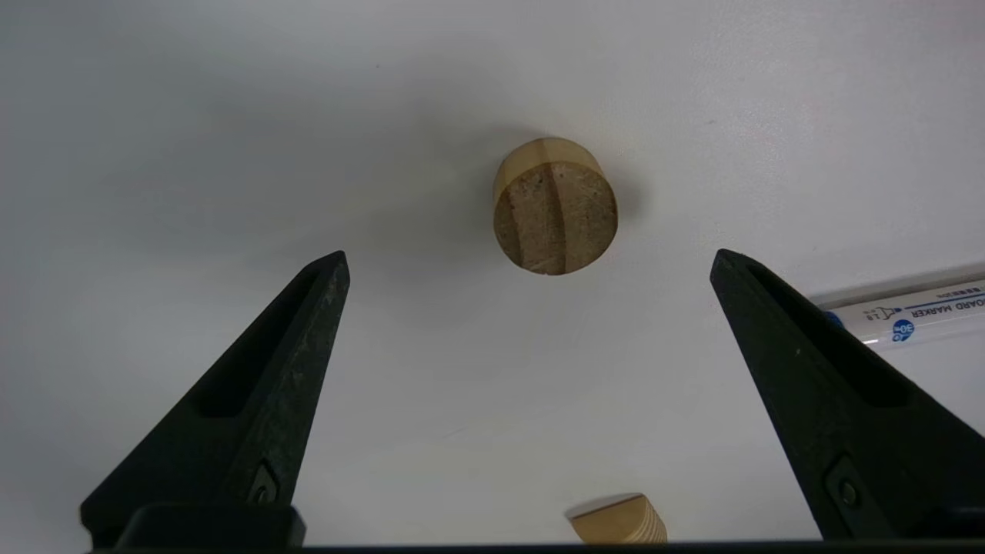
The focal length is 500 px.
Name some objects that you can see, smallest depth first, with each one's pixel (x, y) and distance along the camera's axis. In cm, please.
1. wooden block: [555, 212]; 12.6 cm
2. wooden block: [633, 519]; 21.3 cm

